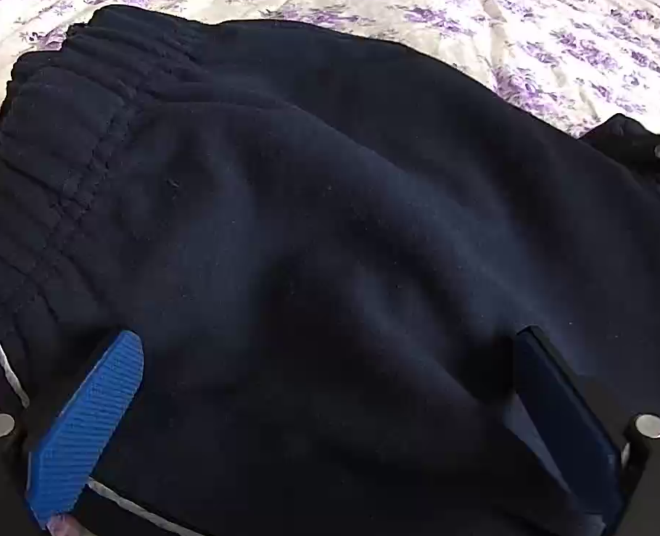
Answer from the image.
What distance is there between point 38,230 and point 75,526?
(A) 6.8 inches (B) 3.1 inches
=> B
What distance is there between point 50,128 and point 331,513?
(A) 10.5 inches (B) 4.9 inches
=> B
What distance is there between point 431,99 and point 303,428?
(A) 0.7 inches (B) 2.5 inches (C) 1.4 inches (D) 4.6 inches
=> D
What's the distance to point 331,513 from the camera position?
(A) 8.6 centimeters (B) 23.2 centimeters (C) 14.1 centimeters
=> A
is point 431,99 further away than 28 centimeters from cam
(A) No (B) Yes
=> A
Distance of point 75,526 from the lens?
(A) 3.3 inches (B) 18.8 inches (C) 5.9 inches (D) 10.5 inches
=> A
